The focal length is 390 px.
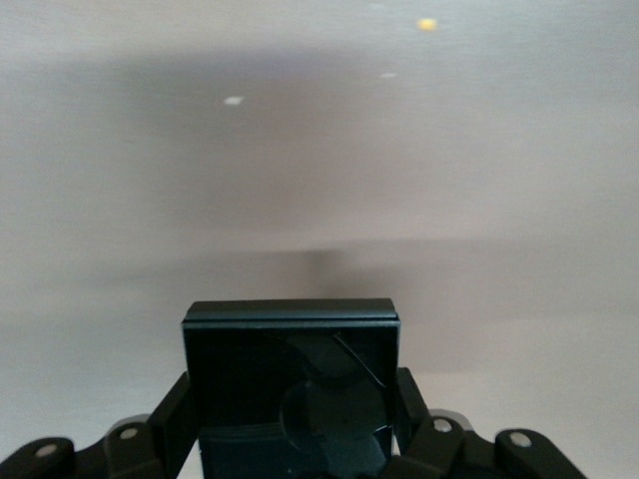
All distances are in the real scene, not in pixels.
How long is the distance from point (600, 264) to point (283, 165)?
161mm

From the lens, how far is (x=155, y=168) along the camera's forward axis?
6.75 inches

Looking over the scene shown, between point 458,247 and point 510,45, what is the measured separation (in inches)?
3.46

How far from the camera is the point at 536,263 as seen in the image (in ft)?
0.618

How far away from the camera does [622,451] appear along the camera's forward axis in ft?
0.810

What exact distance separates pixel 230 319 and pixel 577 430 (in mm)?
239

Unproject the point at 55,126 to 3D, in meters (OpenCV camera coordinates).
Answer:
(-0.114, -0.049, 0.164)

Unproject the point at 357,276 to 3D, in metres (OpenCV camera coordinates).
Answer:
(0.018, 0.018, 0.194)

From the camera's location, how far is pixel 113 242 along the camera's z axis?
189mm

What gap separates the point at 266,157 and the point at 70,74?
8.5cm

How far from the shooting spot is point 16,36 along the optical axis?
150mm

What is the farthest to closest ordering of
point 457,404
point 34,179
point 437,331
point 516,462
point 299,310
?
point 457,404, point 437,331, point 34,179, point 299,310, point 516,462

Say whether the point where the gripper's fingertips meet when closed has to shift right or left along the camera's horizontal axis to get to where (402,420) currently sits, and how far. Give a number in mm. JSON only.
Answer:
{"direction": "right", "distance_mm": 38}

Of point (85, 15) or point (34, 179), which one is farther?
point (34, 179)

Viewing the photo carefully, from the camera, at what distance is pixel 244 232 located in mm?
185

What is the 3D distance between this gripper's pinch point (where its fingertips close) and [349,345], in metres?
0.046

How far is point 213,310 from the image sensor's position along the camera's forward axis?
132 millimetres

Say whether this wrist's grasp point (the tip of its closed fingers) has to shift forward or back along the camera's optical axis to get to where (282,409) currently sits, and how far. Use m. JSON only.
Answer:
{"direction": "back", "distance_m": 0.025}

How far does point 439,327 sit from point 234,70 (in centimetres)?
16.0

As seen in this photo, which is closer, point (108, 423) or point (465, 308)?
point (465, 308)

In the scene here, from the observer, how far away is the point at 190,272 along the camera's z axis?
0.195m

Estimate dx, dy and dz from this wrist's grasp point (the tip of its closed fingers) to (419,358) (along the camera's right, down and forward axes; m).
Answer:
(0.066, 0.006, 0.053)

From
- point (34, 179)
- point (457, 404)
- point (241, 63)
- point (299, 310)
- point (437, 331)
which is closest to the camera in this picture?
point (299, 310)

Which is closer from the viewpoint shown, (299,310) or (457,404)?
(299,310)

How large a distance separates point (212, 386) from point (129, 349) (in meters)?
0.110

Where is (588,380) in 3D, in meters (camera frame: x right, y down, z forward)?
(0.154, 0.081, 0.221)

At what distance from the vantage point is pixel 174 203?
179 millimetres
